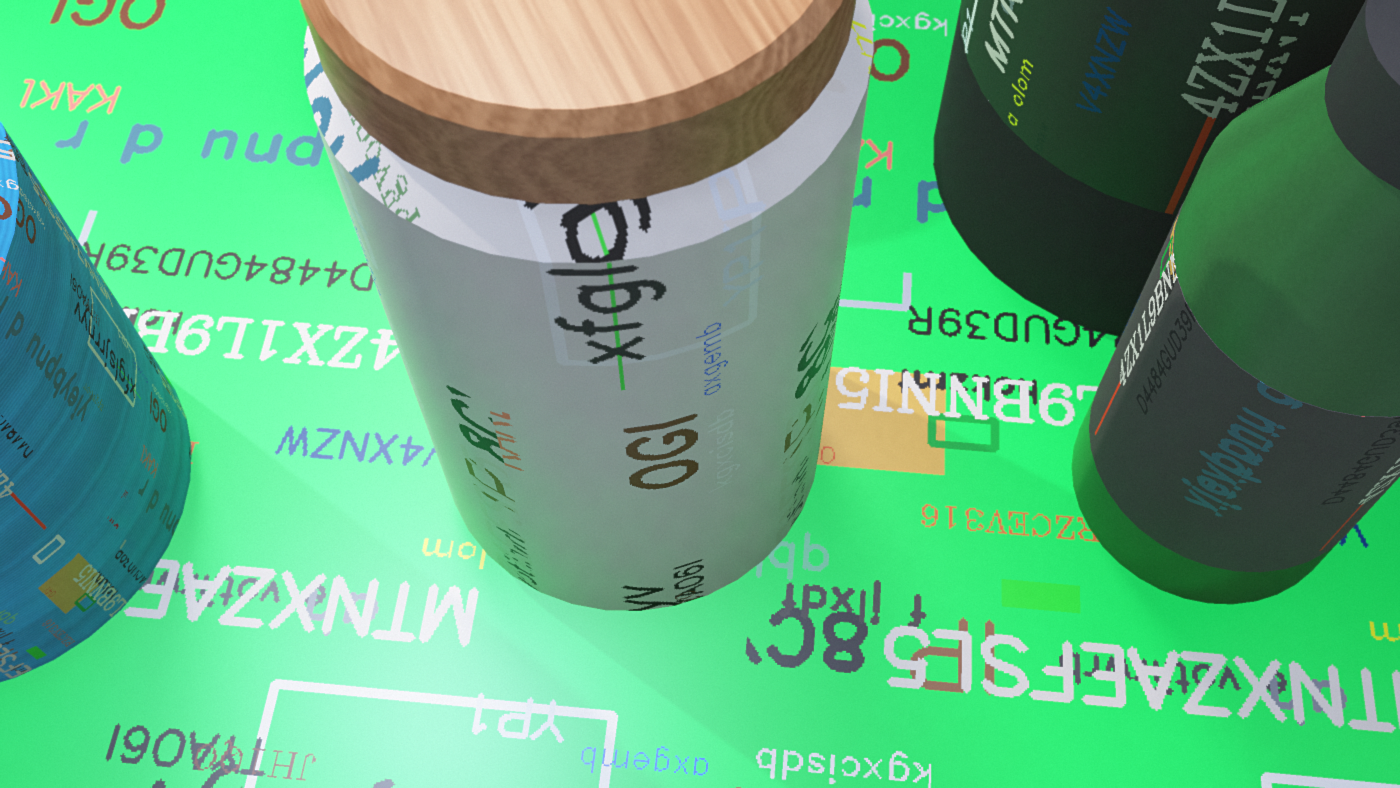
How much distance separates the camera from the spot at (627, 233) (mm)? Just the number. 160
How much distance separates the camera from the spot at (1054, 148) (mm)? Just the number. 253
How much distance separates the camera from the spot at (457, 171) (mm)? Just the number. 155
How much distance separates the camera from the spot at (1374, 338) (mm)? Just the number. 186
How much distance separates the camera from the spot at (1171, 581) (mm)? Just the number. 255
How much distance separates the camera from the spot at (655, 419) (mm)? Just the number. 193
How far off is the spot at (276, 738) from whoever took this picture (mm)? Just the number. 248
